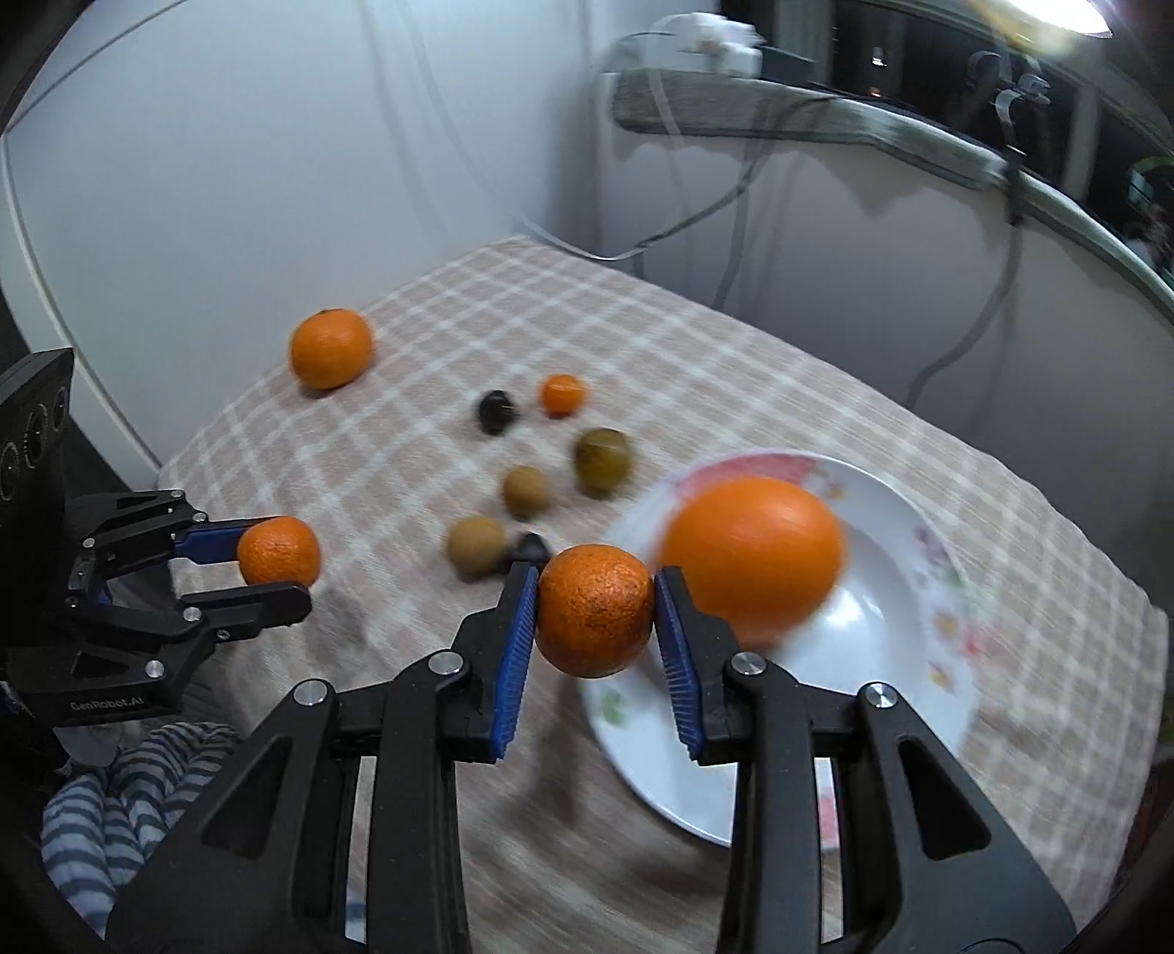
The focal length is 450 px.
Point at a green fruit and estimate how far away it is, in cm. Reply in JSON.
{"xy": [601, 452], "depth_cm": 22.4}
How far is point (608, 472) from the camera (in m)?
0.23
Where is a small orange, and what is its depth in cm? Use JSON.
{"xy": [275, 551], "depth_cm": 13.5}
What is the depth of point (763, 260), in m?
0.44
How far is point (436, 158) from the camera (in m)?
0.37
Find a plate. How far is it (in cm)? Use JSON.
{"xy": [894, 621], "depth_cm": 16.6}
